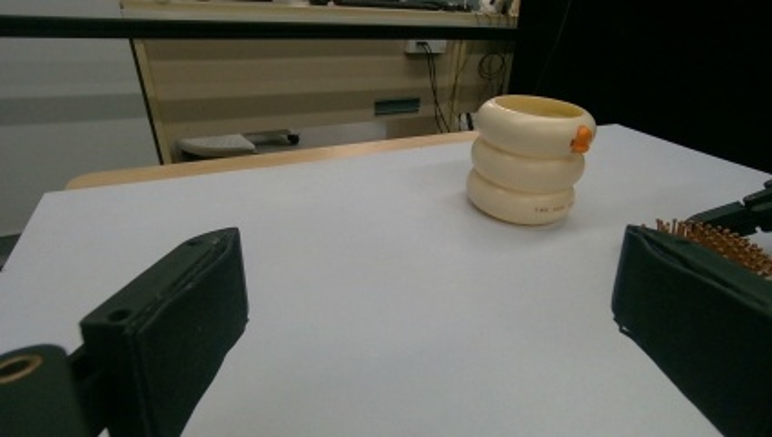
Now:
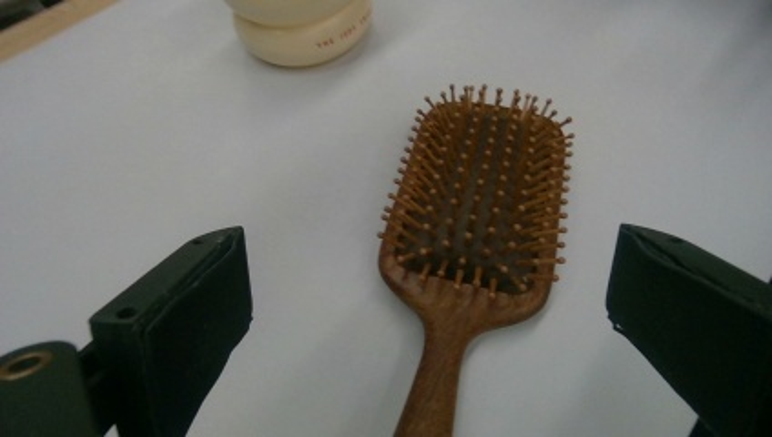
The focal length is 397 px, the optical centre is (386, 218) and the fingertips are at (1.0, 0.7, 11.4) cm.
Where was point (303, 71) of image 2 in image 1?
[512, 226]
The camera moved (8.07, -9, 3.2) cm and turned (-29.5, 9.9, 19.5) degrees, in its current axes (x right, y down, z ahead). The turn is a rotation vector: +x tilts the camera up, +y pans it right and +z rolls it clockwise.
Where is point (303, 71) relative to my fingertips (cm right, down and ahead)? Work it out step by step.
Same point in image 1: (512, 226)
Lens distortion: small
Without the rotation = (512, 226) rotated by (29.5, -9.9, -19.5) degrees = (410, -27)
Parallax in x = 410 − 303 = 107 px
Pixels from centre = 410 − 386 = 24 px
Depth = (focal length × move right − pixels from centre × move ahead) / parallax = (397 × 8.07 − 24 × 3.2) / 107 = (3203.79 − 76.8) / 107 = 3126.99 / 107 = 29.2 cm
Right of the camera = (x − centre x) × depth / focal length = (303 − 386) × 29.2 / 397 = -6.1 cm
Down from the camera = (y − centre y) × depth / focal length = (71 − 218) × 29.2 / 397 = -10.8 cm
From the fingertips = (right, down, depth) − fingertips = (-6.1, -10.8, 29.2) − (1.0, 0.7, 11.4) = (-7.1, -11.5, 17.8) cm
If I closed now, would that point be between the fingertips? no
